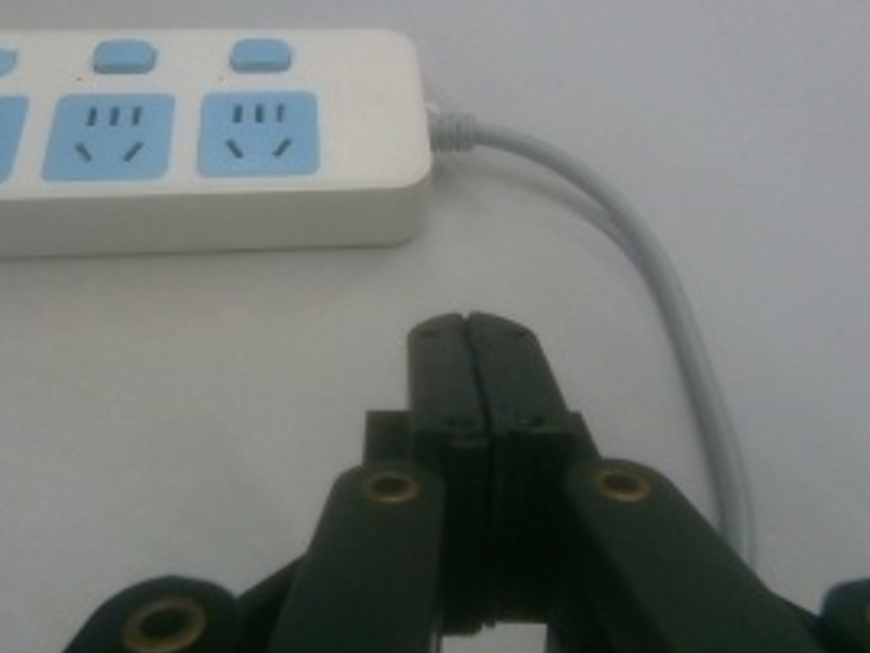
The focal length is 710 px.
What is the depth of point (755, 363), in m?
0.215
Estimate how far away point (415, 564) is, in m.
0.062
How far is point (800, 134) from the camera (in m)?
0.266
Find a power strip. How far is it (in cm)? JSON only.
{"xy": [130, 137], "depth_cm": 20.2}
